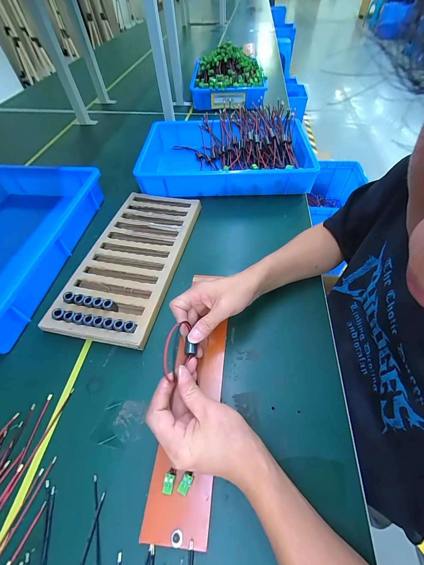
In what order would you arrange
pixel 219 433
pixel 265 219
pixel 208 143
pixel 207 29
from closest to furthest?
pixel 219 433 < pixel 265 219 < pixel 208 143 < pixel 207 29

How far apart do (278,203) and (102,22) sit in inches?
100.30

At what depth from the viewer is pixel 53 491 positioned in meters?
0.315

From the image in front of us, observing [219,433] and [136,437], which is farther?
[136,437]

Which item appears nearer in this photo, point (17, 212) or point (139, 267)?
point (139, 267)

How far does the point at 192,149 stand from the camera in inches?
29.21

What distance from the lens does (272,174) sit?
1.773 ft

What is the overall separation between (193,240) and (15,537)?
468mm

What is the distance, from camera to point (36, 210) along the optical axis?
0.617 metres

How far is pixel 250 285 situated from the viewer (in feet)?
1.188

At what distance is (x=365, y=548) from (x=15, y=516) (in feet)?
1.230

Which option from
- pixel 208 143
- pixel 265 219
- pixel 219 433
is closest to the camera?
pixel 219 433

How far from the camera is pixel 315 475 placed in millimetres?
294

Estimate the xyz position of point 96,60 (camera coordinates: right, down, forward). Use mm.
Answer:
(-831, -1615, 1722)

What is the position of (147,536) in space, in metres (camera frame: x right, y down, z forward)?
(-0.066, 0.266, 0.279)

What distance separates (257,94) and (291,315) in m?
0.876

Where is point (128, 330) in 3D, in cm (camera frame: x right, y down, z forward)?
(-12.9, 7.4, 39.7)

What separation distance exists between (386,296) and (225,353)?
234mm

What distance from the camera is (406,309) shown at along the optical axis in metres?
0.241

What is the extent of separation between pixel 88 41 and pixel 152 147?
1863mm

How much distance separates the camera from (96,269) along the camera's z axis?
0.475 meters

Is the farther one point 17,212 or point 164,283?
point 17,212

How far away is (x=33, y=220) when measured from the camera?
60.4cm
